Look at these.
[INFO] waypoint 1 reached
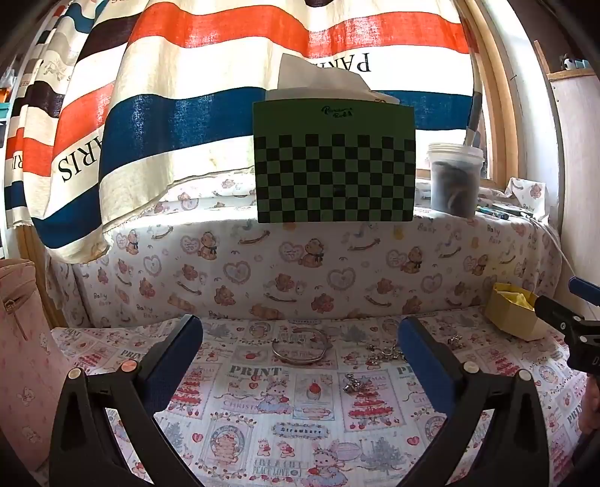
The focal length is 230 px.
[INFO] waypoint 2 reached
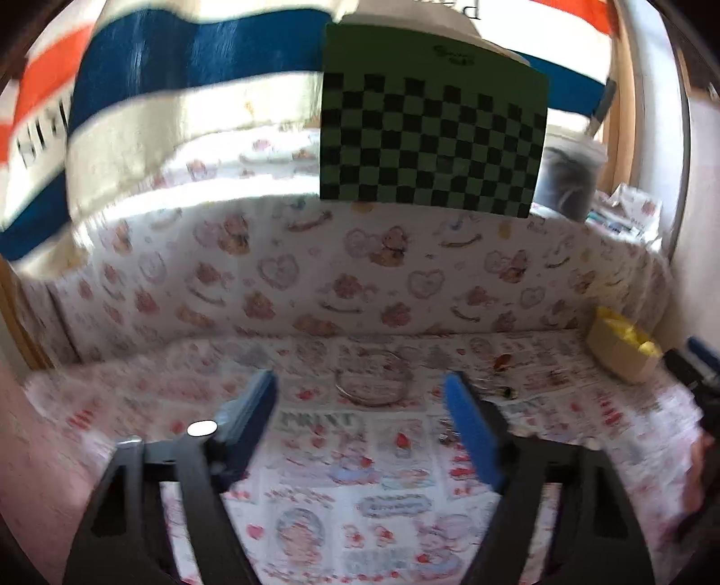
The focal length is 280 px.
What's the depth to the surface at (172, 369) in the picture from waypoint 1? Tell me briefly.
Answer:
Close to 7.2 centimeters.
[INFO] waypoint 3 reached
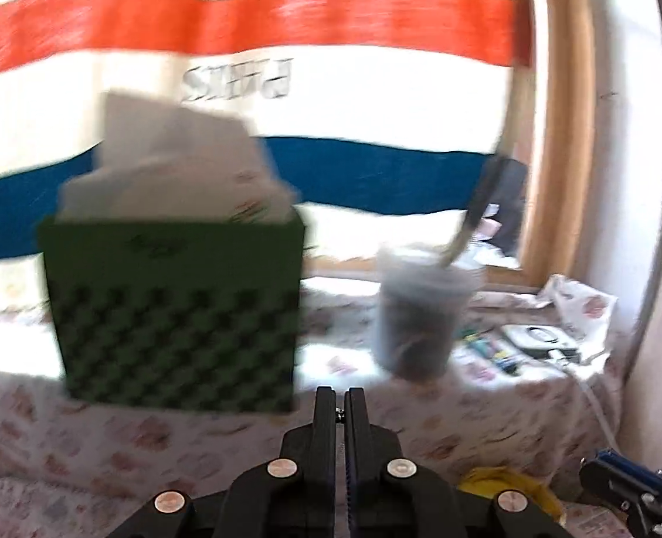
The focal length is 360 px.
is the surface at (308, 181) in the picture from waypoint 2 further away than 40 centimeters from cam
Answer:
No
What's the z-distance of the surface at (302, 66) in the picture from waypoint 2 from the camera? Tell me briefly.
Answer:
Around 14.9 centimeters.
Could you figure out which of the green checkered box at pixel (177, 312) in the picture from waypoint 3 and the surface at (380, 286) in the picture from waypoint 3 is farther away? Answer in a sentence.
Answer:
I think the surface at (380, 286) in the picture from waypoint 3.
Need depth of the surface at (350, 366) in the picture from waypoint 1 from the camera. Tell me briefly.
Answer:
Roughly 22.1 centimeters.
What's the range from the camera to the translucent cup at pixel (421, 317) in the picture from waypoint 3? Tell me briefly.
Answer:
Estimated at 28.2 centimeters.
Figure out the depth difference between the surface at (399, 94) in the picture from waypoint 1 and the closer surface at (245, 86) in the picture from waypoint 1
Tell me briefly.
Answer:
Approximately 4.7 centimeters.
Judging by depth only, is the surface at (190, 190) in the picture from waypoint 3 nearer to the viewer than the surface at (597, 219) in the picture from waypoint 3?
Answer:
Yes
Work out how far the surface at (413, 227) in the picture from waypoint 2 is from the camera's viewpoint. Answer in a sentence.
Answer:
Its depth is about 22.2 centimeters.
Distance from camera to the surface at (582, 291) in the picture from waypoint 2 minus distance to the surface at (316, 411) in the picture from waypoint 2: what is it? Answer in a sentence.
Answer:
The surface at (582, 291) in the picture from waypoint 2 sits 7.9 centimeters further back.
